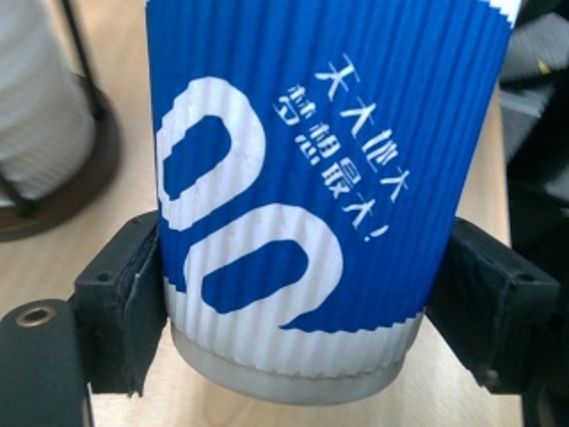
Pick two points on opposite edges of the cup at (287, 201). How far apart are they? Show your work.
Real size ≈ 5.2 cm
Edge pixels: (159, 201), (457, 201)
Size in the image = 457 - 159 = 298 px
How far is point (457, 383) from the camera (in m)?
0.17
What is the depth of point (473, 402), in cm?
16.2
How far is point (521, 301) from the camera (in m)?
0.07
